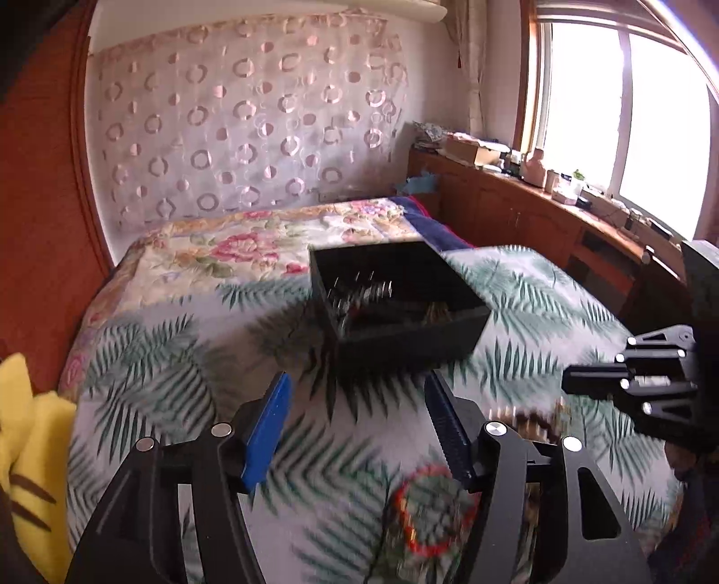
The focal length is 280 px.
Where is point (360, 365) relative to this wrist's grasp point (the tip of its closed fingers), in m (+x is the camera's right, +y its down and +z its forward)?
(0.001, 0.007, 0.064)

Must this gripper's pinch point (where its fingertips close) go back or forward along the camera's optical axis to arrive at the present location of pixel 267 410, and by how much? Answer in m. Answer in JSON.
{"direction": "back", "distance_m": 0.043}

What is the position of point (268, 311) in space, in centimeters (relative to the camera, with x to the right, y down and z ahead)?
(-9.4, 0.5, 27.7)

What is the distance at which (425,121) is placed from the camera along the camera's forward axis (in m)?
1.860

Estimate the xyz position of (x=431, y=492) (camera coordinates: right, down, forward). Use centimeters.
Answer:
(4.7, 12.1, 14.5)

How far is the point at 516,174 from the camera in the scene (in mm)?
1440

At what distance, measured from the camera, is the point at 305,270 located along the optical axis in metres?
0.851

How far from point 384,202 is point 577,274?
1.068m

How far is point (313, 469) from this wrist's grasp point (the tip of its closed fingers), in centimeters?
8.3

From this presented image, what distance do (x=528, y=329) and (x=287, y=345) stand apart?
25.8cm

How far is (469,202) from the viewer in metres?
1.576

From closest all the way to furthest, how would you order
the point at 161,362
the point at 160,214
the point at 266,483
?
the point at 266,483 < the point at 161,362 < the point at 160,214

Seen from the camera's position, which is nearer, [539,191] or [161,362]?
[161,362]

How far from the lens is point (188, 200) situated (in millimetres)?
1582

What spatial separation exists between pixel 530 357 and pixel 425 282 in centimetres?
14.0

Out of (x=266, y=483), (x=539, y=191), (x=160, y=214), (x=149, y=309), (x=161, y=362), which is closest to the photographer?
(x=266, y=483)

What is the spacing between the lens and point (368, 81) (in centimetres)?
150.8

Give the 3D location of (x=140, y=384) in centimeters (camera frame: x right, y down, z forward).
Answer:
(-20.0, 7.2, 18.7)

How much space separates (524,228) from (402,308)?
1355 mm

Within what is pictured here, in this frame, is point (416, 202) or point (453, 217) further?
point (453, 217)

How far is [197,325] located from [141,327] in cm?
8.0

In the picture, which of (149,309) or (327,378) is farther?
(149,309)

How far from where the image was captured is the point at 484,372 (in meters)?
0.224

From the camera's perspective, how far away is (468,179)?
1531mm

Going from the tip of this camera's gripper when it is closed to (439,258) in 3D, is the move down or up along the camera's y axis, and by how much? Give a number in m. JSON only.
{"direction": "up", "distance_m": 0.083}

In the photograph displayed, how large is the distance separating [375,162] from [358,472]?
2.150m

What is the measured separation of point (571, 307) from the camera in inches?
12.01
